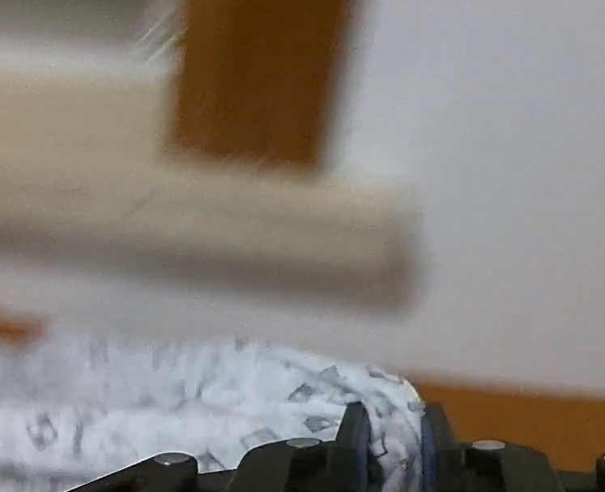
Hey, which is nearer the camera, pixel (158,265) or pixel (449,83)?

Pixel (449,83).

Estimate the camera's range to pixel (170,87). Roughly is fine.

24cm.

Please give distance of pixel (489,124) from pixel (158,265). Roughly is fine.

17cm.

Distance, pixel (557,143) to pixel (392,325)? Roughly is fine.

13cm.

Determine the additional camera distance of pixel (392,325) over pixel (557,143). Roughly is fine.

6cm.

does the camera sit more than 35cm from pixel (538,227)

Nope.

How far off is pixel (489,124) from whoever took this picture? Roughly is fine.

25cm.

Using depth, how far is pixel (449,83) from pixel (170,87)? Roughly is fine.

12cm.

